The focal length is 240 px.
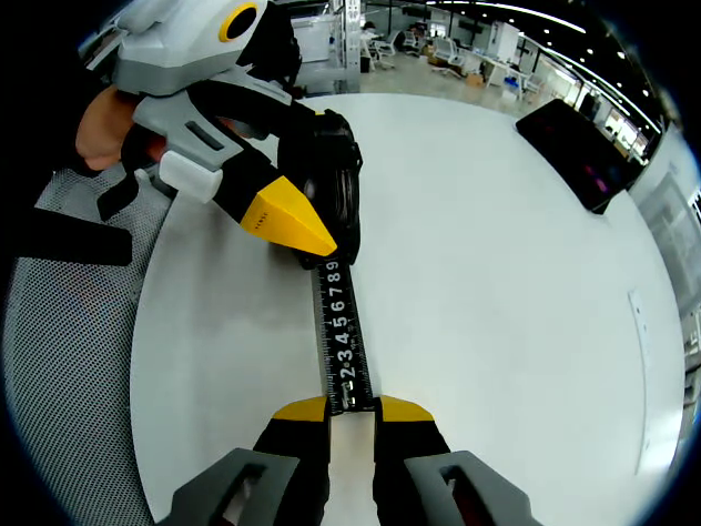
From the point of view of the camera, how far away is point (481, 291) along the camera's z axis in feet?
0.51

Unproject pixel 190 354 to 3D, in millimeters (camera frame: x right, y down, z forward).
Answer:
(-120, 65, 136)

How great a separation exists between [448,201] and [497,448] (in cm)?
20.7

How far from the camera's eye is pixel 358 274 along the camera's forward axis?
16.6cm

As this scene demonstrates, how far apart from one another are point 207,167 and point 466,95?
3.48m

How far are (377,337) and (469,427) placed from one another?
0.289ft

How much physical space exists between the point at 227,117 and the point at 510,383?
289 millimetres

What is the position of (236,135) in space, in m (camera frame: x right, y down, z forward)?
(-0.065, -0.075, 0.110)

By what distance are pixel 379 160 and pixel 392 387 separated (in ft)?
0.69

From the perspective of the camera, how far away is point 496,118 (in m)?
0.32

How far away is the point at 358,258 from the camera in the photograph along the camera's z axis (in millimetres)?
173

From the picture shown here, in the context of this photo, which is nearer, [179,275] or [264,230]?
[264,230]

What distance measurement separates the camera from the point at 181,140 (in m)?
0.09

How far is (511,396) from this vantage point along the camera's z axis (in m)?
0.11

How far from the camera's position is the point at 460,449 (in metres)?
0.10

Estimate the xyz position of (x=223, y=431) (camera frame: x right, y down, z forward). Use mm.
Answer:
(-85, 109, 109)

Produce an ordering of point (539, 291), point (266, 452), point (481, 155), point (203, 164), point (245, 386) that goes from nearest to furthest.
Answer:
point (266, 452) < point (203, 164) < point (245, 386) < point (539, 291) < point (481, 155)

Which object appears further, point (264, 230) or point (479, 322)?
point (479, 322)

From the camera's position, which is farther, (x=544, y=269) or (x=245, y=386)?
(x=544, y=269)

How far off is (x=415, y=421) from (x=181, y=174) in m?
0.15

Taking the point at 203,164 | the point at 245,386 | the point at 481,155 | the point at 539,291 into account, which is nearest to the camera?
the point at 203,164

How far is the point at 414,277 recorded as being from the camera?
16.3cm

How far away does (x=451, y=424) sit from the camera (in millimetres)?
110
